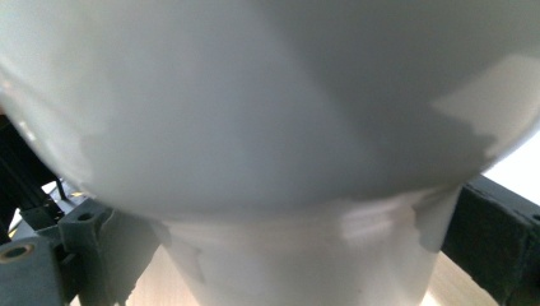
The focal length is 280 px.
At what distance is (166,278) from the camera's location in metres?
0.188

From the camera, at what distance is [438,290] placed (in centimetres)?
15.6
